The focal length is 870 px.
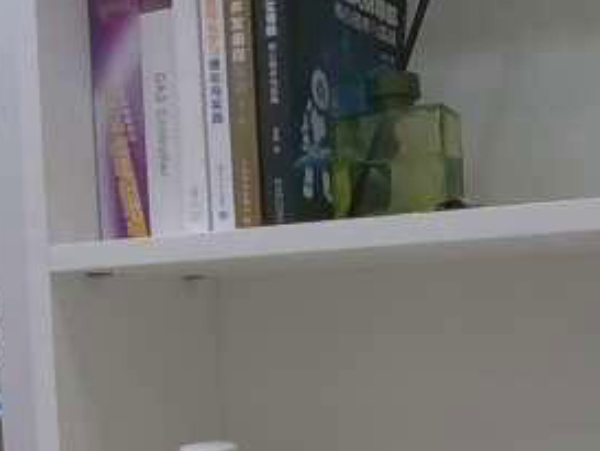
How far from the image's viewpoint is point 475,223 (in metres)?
0.49

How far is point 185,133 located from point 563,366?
1.156 ft

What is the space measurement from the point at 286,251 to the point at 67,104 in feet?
0.68

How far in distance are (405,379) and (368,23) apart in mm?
297

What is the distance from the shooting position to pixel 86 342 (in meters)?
0.63

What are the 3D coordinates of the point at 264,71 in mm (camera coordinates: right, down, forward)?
(-23, -103, 607)

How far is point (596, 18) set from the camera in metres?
0.71

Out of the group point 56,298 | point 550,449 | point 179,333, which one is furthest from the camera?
point 179,333

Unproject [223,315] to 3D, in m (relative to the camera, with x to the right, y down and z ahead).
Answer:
(-0.071, 0.084, 0.809)

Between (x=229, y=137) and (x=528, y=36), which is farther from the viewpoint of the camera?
(x=528, y=36)

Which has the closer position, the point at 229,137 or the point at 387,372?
the point at 229,137

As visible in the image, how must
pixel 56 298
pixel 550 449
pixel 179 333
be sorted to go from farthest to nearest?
pixel 179 333
pixel 550 449
pixel 56 298

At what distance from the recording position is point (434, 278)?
73.8 cm

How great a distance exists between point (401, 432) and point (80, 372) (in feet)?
0.92

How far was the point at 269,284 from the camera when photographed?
794 mm

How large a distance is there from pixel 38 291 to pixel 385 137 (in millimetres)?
262

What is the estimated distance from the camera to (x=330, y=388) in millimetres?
768

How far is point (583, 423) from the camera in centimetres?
68.7

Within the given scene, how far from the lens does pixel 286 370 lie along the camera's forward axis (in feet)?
2.57

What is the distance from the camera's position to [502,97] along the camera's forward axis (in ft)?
2.40

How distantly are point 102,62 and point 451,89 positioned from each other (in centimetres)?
28.5

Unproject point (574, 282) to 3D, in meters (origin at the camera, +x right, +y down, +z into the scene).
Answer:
(0.224, 0.047, 0.697)
